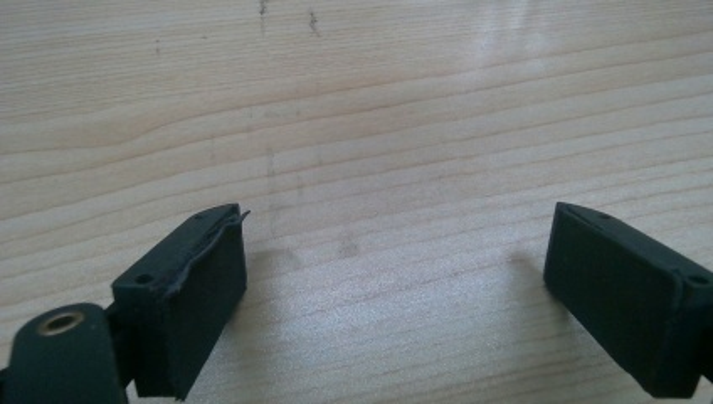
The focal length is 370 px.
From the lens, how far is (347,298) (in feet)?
0.34

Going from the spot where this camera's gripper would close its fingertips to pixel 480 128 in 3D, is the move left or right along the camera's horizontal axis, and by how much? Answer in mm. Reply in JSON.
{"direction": "right", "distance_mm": 34}

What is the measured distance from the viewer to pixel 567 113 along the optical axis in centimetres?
13.2

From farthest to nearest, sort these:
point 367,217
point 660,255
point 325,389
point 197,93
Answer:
point 197,93, point 367,217, point 325,389, point 660,255

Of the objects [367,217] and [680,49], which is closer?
[367,217]

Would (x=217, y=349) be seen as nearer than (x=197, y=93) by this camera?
Yes

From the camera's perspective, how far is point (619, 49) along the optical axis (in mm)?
146

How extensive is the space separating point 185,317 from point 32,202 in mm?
98

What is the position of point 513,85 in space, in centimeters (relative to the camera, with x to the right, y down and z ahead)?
(6.0, -4.5, 13.9)

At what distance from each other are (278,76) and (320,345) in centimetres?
10.0

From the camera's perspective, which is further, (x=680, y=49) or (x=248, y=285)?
(x=680, y=49)

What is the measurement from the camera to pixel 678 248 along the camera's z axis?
110 millimetres

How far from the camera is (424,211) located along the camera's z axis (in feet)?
0.38

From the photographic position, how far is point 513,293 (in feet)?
0.34

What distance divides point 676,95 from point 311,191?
0.14 meters

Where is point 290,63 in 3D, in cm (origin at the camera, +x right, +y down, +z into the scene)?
(-2.7, -5.5, 14.5)

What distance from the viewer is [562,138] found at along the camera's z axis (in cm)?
12.7

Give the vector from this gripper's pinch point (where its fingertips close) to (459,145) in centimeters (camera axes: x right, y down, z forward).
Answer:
(2.6, -2.7, 1.4)

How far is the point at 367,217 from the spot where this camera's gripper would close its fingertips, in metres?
0.007

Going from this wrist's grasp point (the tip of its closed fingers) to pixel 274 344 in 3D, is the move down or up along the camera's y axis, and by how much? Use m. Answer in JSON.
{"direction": "down", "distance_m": 0.031}

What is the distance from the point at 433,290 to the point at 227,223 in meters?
0.06

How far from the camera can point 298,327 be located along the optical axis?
0.10 m

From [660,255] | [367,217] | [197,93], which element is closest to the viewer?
[660,255]

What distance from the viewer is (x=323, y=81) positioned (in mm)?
140

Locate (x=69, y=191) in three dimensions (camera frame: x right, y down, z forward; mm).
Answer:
(-96, -4, 121)

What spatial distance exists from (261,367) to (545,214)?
9.6 centimetres

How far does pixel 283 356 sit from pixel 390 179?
0.06 metres
